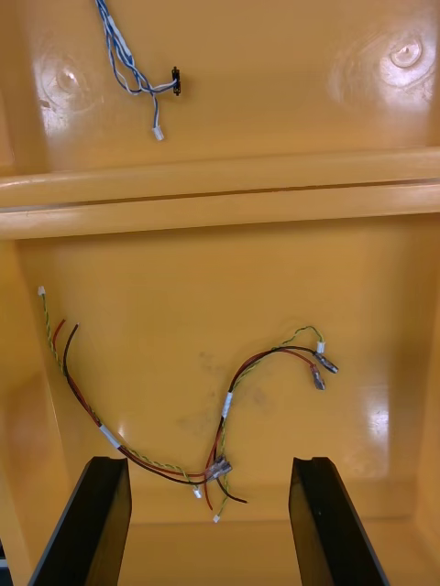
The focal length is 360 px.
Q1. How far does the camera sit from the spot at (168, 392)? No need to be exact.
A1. 29 centimetres

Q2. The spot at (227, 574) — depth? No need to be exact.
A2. 29 centimetres

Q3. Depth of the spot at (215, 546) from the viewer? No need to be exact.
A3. 31 centimetres

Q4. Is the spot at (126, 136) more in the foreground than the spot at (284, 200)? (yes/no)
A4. No

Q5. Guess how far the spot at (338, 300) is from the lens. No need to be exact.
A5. 26 centimetres

